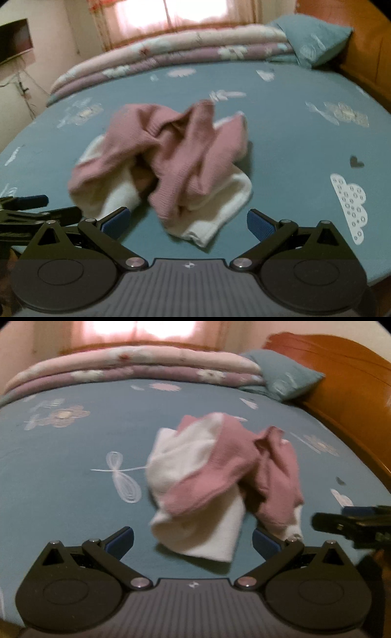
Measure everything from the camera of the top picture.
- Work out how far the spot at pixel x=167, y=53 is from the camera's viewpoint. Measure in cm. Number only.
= 89.3
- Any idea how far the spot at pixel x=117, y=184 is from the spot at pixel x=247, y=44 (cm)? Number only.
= 100.9
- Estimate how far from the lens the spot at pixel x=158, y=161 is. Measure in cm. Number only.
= 24.0
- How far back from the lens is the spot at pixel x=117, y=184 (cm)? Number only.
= 23.5
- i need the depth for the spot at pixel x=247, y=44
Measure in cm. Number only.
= 80.9
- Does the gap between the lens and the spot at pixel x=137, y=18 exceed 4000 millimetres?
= no
